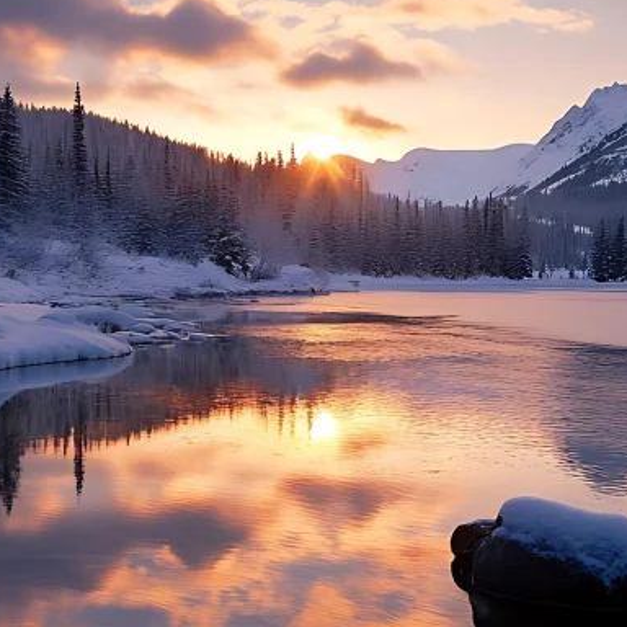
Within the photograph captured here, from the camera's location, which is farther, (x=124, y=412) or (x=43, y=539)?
(x=124, y=412)

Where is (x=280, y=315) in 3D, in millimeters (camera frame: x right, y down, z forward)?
(-2046, 202, 50803)

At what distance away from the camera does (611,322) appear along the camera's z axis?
4493 centimetres

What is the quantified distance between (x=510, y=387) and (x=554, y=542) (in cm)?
1379

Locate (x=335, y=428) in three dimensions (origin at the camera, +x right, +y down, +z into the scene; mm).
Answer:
(432, 2294, 16507)

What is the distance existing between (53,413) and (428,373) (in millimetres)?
11364

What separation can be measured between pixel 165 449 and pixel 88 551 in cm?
531

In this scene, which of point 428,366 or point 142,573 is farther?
point 428,366

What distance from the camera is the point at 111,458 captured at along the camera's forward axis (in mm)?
13646

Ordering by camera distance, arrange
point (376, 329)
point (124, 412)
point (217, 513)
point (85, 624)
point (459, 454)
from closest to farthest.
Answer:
point (85, 624), point (217, 513), point (459, 454), point (124, 412), point (376, 329)

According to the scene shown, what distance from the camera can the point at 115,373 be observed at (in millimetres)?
23992

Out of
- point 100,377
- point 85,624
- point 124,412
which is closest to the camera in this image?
point 85,624

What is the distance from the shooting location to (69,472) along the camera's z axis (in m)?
12.6

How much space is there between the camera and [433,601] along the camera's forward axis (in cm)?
792

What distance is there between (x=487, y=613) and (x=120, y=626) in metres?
3.34

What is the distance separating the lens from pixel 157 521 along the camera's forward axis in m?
10.2

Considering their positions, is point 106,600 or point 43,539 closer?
point 106,600

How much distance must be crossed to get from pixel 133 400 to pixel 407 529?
10.6 meters

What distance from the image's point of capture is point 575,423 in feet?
55.3

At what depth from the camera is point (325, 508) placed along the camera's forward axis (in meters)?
11.0

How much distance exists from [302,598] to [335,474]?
5.03 metres

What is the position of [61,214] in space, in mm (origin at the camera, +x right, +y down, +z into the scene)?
(-23692, -9188, 78426)

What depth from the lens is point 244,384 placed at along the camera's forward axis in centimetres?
2229
